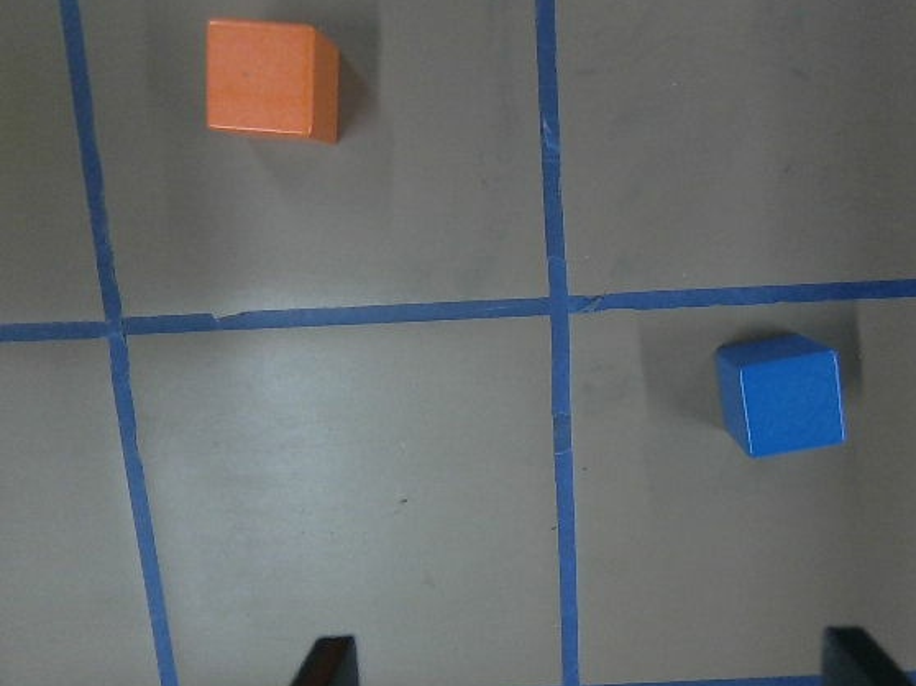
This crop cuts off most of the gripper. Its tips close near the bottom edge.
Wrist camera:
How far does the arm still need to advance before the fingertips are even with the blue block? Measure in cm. ~21.9 cm
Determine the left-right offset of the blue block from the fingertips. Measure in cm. 11.1 cm right
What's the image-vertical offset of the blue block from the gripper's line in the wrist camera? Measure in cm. 3.4 cm up
